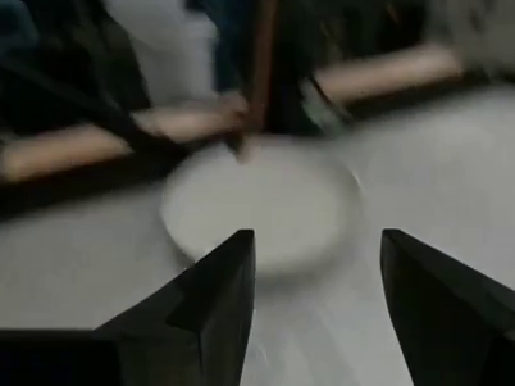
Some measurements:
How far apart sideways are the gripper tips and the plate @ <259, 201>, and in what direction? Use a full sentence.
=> Relative to the jaws, the side-to-side position of the plate @ <259, 201> is 31 mm to the left.
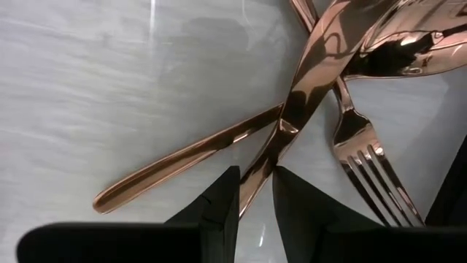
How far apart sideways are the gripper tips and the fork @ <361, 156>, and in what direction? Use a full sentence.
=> Relative to the jaws, the side-to-side position of the fork @ <361, 156> is 57 mm to the right.
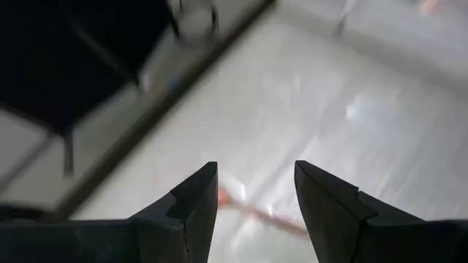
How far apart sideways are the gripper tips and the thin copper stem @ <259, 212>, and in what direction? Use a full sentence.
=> Relative to the jaws, the side-to-side position of the thin copper stem @ <259, 212> is 18 mm to the right.
